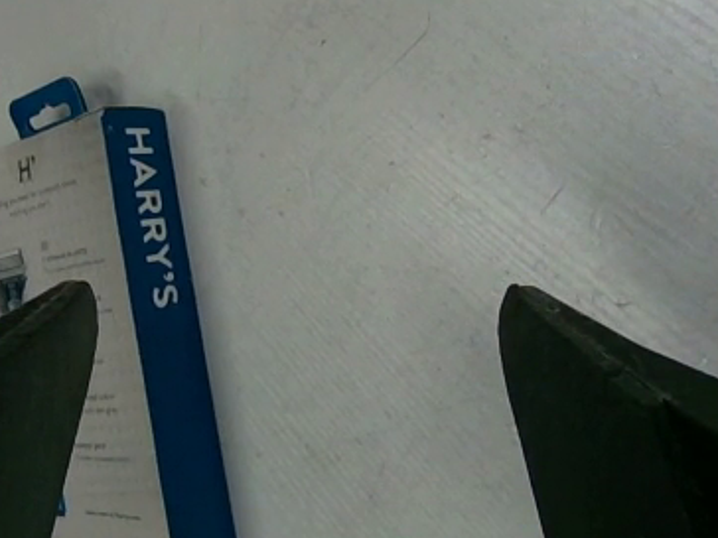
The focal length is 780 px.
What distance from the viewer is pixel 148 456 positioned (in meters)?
0.301

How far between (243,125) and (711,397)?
0.231m

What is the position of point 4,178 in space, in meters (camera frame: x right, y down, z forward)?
(-0.157, -0.040, 0.331)

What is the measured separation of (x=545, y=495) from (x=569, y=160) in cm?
12.6

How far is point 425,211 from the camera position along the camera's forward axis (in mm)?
257

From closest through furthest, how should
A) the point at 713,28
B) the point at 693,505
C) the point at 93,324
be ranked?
the point at 693,505
the point at 93,324
the point at 713,28

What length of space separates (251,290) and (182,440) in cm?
6.5

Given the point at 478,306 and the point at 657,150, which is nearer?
the point at 657,150

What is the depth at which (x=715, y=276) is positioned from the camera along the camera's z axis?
0.698 ft

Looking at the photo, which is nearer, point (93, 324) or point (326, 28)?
point (93, 324)

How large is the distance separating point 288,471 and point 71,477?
0.319 feet

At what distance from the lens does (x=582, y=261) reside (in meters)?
0.231

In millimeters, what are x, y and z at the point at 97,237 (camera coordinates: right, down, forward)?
(-103, -12, 301)

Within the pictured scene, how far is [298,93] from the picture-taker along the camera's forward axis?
27.9 centimetres

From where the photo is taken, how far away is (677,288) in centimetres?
21.8

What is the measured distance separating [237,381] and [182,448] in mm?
33

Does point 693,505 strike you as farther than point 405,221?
No

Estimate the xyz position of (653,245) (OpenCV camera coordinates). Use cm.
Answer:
(8.1, -0.7, 22.0)

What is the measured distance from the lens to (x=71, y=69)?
350 millimetres

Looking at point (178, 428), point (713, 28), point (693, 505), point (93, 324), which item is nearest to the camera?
point (693, 505)

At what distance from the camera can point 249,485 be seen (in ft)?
1.048

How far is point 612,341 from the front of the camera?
112mm

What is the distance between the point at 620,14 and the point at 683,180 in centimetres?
4.9
